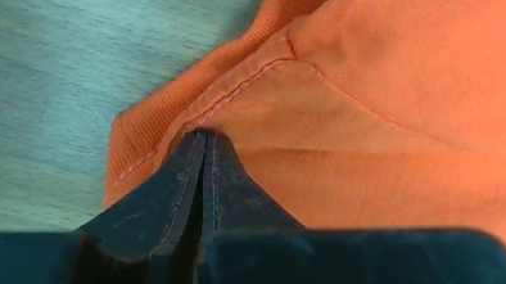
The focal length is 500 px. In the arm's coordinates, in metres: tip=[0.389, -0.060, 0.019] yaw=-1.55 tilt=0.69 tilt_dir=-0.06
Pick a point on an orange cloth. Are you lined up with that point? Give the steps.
Orange cloth: pixel (430, 73)
Where the gripper would land if it went straight down: (207, 142)
Gap right in the picture ≈ 0.062 m
Gap up in the picture ≈ 0.021 m
Picture right, in the arm's axes = (cos(yaw), sin(yaw)) = (cos(-1.55), sin(-1.55)) = (0.021, -1.000)
Picture up, in the arm's axes = (-sin(yaw), cos(yaw)) = (1.000, 0.021)
Move = gap right * picture right + gap up * picture up = 0.062 * (0.021, -1.000) + 0.021 * (1.000, 0.021) = (0.022, -0.062) m
New position = tip + move = (0.389, -0.060) + (0.022, -0.062) = (0.411, -0.122) m
Distance to move = sqrt(0.022^2 + (-0.062)^2) = 0.066 m
Lined up (within 0.02 m)? 0.066 >= 0.02, so no
